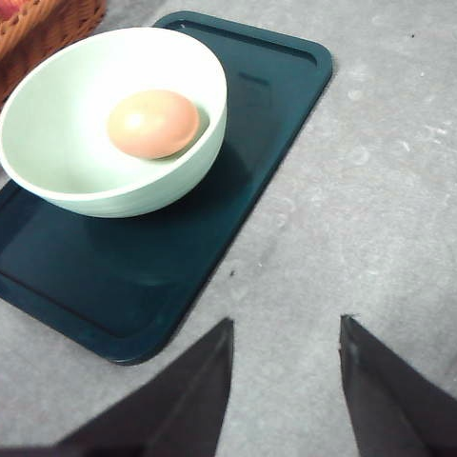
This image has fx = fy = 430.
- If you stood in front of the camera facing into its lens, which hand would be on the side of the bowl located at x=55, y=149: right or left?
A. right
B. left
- A
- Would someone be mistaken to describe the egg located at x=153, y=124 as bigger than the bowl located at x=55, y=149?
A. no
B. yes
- B
